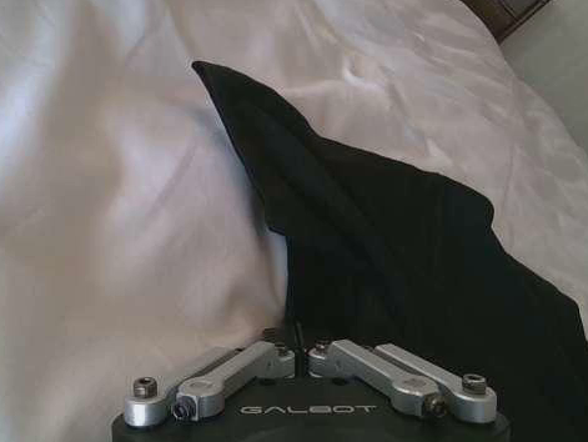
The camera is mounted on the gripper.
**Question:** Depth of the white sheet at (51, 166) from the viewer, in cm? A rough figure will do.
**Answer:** Approx. 16 cm.

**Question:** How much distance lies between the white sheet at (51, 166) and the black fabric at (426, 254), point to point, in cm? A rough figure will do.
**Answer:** Approx. 24 cm.

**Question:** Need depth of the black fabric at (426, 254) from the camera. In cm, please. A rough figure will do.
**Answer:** Approx. 32 cm.

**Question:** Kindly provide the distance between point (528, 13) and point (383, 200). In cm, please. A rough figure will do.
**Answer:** Approx. 281 cm.

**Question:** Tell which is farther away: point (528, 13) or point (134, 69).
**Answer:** Point (528, 13).

